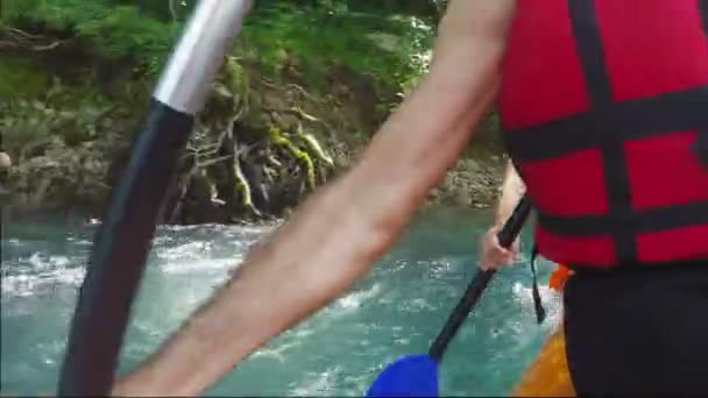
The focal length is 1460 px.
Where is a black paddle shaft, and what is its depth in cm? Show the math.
Pixel: (479, 283)
Edge pixels: (433, 360), (529, 200)
Size in the image = sqrt((529 - 433)^2 + (360 - 200)^2) = 187 px
True size ≈ 37.0 cm
Distance = focal length * true size / size in the image = 1460 * 37.0 / 187 = 288.9 cm
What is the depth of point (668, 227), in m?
1.771
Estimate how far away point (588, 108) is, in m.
1.778
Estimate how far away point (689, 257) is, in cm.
177.7
